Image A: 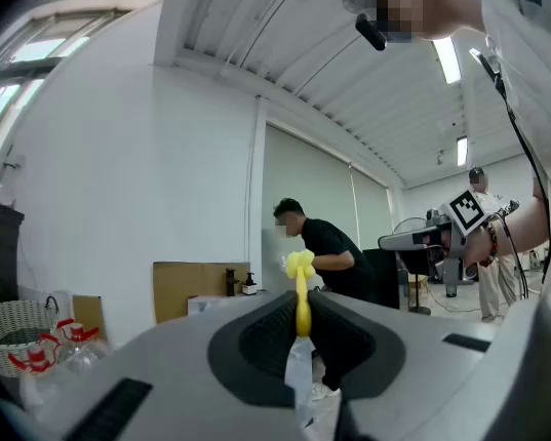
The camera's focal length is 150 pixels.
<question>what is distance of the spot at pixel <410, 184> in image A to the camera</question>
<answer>3.43 m</answer>
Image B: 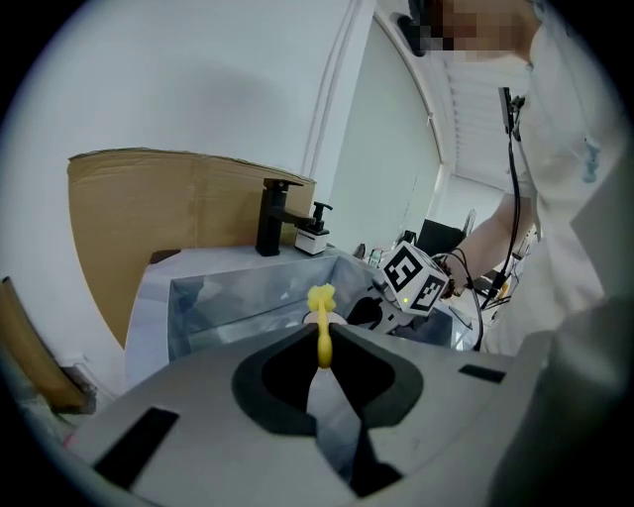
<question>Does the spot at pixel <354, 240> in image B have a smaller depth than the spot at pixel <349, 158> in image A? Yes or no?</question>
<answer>yes</answer>
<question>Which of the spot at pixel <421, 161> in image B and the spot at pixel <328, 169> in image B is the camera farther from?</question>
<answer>the spot at pixel <421, 161> in image B</answer>
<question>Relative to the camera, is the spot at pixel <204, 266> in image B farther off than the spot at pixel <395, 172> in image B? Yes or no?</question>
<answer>no</answer>
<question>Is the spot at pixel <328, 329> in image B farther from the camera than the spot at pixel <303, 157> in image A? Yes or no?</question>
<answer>no</answer>
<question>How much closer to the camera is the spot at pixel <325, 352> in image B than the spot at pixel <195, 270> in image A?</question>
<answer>0.82 m</answer>
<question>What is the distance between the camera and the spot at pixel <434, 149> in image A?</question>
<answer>2.09 m</answer>
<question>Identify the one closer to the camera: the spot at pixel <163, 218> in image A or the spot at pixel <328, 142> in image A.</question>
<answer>the spot at pixel <163, 218> in image A</answer>
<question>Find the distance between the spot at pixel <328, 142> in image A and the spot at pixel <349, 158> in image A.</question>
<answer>0.62 m</answer>
